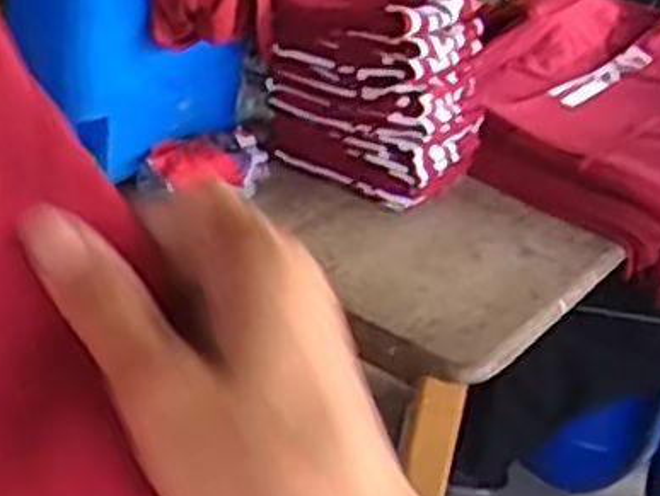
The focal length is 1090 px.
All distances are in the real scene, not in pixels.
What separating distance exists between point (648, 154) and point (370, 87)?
0.414m

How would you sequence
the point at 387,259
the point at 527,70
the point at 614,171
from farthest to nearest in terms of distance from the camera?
the point at 527,70
the point at 614,171
the point at 387,259

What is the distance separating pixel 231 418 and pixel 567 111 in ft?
4.688

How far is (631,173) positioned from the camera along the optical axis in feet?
4.815

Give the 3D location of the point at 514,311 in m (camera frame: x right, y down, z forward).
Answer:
(0.212, 0.072, 1.262)

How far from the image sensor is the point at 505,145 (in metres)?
1.488

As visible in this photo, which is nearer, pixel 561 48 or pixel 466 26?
pixel 466 26

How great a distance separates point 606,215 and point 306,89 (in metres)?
0.429

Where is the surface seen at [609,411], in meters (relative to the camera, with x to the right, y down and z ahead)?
(0.473, 0.276, 1.863)

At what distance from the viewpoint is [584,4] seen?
73.41 inches

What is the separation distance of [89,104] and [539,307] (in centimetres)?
57.5

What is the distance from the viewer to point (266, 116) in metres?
1.535

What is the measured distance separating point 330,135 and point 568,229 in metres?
0.338

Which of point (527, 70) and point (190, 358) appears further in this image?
point (527, 70)

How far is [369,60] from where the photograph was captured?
134.8 cm

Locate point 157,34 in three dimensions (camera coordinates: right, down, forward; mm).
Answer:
(-203, -252, 1276)

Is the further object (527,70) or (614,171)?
(527,70)

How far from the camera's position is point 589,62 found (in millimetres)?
1857

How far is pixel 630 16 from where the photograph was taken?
1922mm

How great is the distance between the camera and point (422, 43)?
1315mm

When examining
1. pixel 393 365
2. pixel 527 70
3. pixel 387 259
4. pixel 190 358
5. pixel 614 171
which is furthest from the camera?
pixel 527 70

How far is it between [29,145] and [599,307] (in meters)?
1.438

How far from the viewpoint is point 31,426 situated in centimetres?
27.2
